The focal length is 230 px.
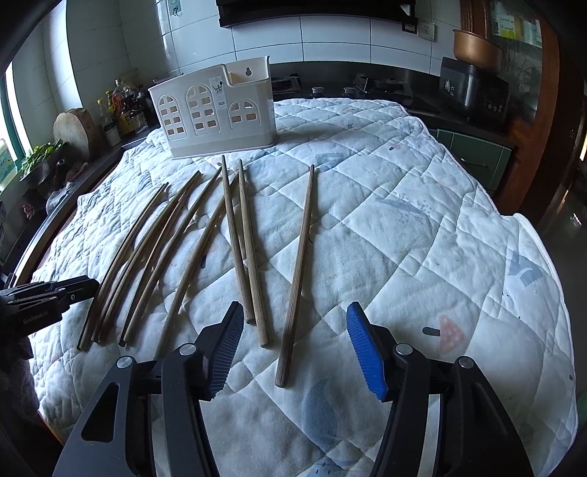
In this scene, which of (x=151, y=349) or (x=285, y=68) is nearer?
(x=151, y=349)

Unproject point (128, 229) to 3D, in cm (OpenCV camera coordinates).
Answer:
(-20.5, -2.5, 22.7)

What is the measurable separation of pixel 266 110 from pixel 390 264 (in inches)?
10.53

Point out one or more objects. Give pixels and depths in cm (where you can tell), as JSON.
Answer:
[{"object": "cloth", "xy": [404, 220], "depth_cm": 19.5}, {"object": "stove", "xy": [382, 86], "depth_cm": 64.8}, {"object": "wood chopping block", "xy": [75, 128]}, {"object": "black cooker", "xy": [473, 92]}, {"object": "holder", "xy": [217, 110], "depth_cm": 27.2}]

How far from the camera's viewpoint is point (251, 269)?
16.7 cm

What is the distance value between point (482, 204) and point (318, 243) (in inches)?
8.63

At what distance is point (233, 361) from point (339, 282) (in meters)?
0.092

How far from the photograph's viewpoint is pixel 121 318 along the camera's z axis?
149 mm

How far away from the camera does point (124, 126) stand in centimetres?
68.0

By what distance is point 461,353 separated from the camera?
0.358 ft

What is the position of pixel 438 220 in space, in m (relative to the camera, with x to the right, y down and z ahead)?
(0.146, -0.029, 0.192)

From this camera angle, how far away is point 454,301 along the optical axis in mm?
135

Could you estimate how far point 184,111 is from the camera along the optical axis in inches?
10.72

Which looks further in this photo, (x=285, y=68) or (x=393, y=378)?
(x=285, y=68)

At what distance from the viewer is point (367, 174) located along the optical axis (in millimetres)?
250

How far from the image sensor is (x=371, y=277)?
161 millimetres

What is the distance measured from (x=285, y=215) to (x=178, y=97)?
0.262 metres

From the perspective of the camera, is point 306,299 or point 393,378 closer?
point 393,378
